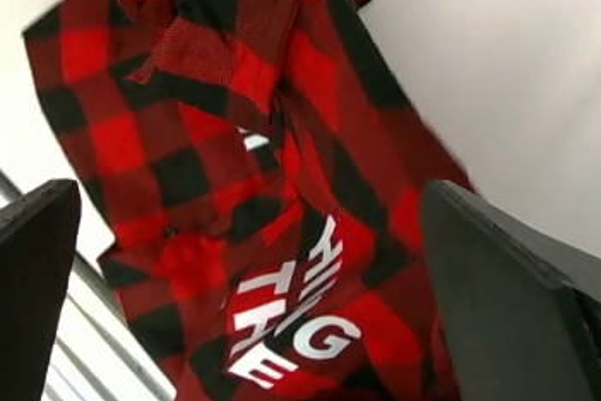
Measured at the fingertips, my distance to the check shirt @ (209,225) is 34.1 cm.
